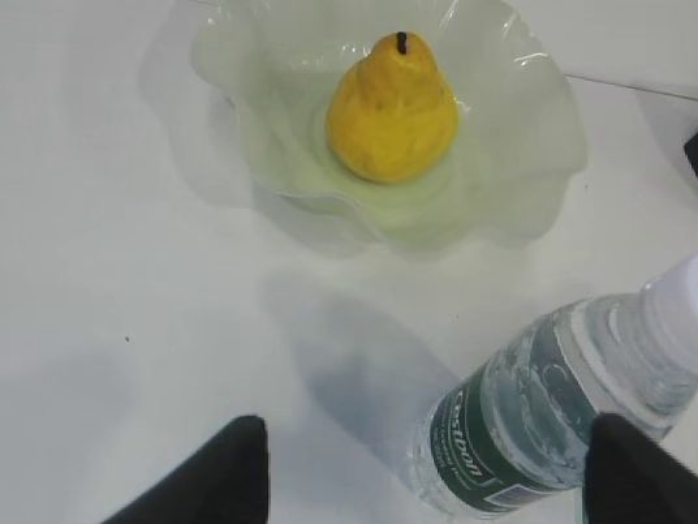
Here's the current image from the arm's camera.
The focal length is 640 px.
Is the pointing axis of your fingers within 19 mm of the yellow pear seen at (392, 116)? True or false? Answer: False
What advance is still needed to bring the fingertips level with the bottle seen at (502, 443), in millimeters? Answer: 96 mm
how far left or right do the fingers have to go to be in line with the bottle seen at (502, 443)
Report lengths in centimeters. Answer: 2.8 cm to the right
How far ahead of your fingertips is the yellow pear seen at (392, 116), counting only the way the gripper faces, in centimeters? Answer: 24.0 cm
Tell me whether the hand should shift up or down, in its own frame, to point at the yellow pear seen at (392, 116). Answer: Up
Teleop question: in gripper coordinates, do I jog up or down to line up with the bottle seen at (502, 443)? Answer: Down
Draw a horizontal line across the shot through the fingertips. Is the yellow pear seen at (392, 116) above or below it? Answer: Above
